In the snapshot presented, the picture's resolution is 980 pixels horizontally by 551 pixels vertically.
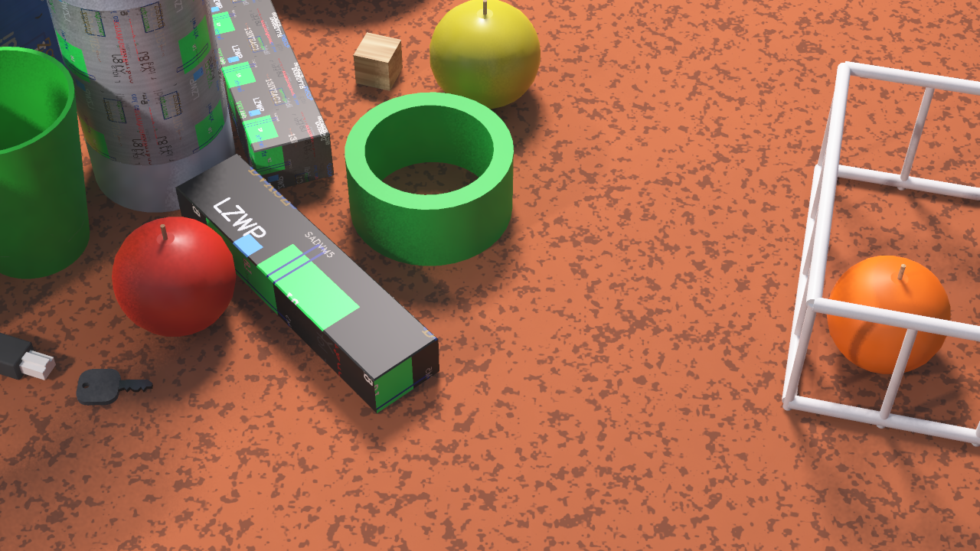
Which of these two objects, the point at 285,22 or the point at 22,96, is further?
the point at 285,22

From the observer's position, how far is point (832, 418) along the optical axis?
32.16 inches

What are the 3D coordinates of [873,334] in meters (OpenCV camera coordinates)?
(0.203, 0.031, 0.799)

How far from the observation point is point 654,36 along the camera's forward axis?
40.49 inches

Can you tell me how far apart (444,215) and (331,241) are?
6.7 cm

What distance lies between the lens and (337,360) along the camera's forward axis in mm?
824

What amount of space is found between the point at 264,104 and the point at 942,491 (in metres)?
0.456

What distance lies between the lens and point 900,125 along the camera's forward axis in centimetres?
97.1

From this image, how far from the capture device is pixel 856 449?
804mm

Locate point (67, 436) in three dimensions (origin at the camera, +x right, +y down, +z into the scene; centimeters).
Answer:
(-22.6, 8.6, 80.8)

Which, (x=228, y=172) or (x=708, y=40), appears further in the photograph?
(x=708, y=40)

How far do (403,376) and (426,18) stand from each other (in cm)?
32.4

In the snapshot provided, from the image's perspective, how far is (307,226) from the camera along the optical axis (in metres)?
0.869

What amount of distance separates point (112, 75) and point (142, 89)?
0.060ft

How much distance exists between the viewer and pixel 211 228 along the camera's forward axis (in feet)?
2.876

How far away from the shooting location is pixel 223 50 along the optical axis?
0.962m

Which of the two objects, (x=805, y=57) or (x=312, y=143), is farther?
(x=805, y=57)

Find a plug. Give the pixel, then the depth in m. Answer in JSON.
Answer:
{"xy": [23, 359], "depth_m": 0.827}

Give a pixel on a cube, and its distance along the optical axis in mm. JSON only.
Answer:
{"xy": [378, 61], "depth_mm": 975}
